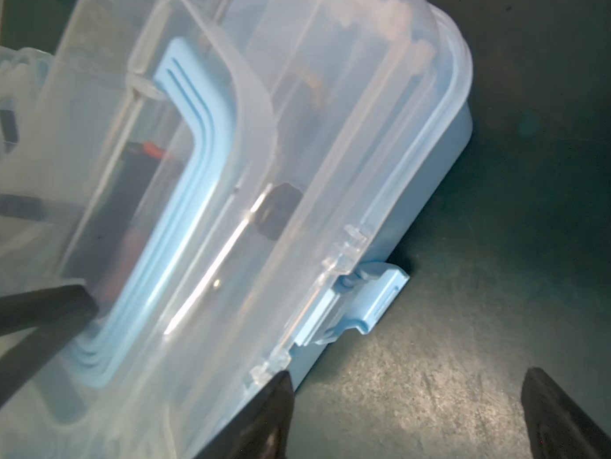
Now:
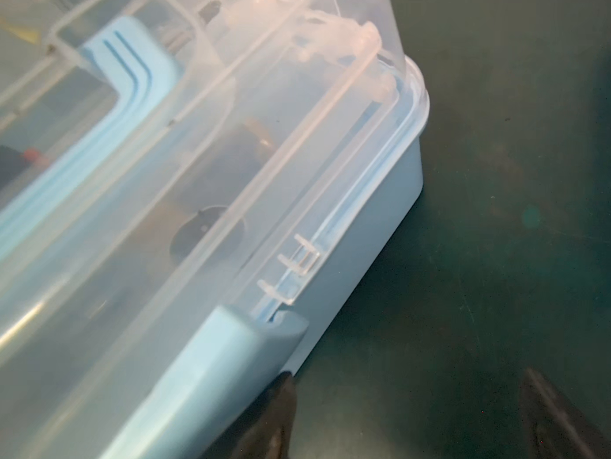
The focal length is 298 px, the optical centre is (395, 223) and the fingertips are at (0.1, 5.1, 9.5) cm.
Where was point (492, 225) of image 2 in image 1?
[488, 140]
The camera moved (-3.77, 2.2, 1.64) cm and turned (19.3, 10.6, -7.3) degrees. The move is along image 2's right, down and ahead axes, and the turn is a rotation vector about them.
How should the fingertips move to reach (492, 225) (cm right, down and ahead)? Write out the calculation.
Match in image 1: (488, 140)
Lens distortion: small
Corrected for the turn = (488, 140) rotated by (-19.3, -10.6, 7.3) degrees = (431, 252)
Shift in x = 431 - 492 = -61 px
Pixels from centre = 431 - 395 = 36 px
Depth = (focal length * move right - pixels from centre * move ahead) / shift = (298 * (-3.77) - 36 * 1.64) / (-61) = (-1123.46 - 59.04) / (-61) = -1182.5 / (-61) = 19.4 cm
Right of the camera = (x - centre x) * depth / focal length = (492 - 395) * 19.4 / 298 = 6.3 cm
Down from the camera = (y - centre y) * depth / focal length = (225 - 223) * 19.4 / 298 = 0.1 cm
From the fingertips = (right, down, depth) - fingertips = (6.3, 0.1, 19.4) - (0.1, 5.1, 9.5) = (6.2, -5.0, 9.9) cm
Would closing now pinch that exact spot? no
